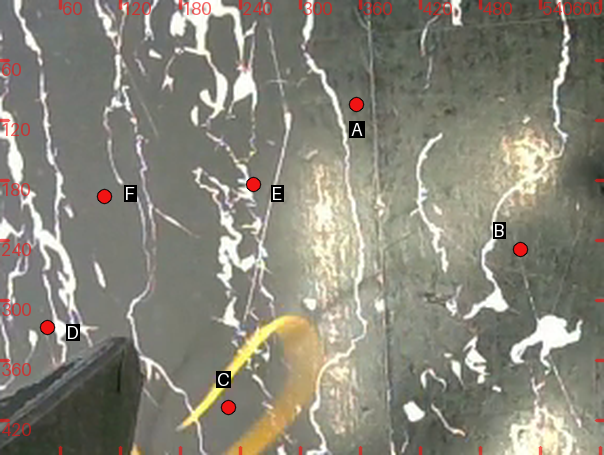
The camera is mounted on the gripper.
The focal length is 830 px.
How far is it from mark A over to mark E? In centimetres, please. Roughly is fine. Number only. 5
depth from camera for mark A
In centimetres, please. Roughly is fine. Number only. 25
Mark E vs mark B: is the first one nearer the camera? no
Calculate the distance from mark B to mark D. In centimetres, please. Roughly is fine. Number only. 22
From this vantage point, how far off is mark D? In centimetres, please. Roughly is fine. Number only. 36
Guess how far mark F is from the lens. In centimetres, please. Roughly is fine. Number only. 32
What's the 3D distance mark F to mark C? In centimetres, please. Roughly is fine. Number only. 9
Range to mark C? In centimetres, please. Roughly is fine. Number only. 31
